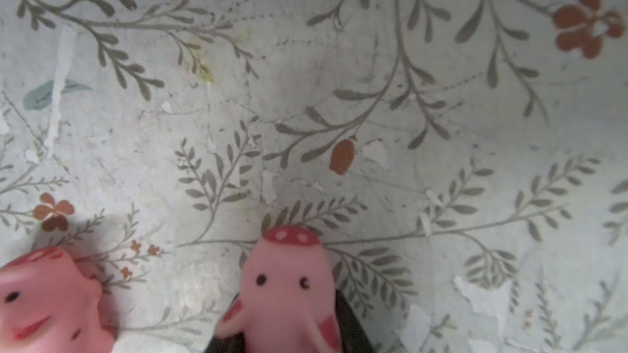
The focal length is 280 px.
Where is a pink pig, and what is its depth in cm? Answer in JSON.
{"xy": [281, 313], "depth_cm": 7.2}
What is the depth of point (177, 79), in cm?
9.1
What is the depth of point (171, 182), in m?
0.095
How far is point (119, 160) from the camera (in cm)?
9.5
